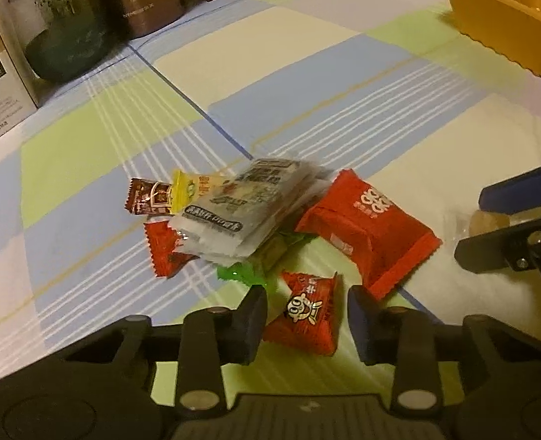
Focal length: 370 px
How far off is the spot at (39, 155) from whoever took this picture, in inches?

Approx. 12.6 inches

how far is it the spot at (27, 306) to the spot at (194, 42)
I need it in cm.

Approx. 33.0 centimetres

